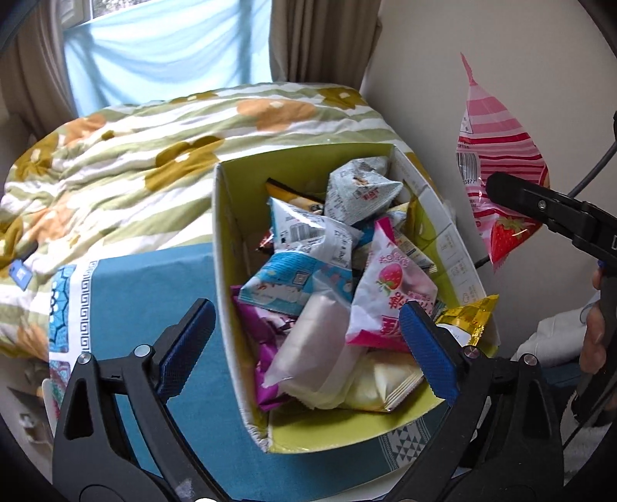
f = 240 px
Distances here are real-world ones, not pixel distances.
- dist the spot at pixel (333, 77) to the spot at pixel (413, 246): 1290 millimeters
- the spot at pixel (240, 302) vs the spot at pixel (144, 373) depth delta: 141 millimeters
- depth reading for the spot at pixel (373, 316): 161 millimeters
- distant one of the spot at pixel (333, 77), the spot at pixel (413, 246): the spot at pixel (333, 77)
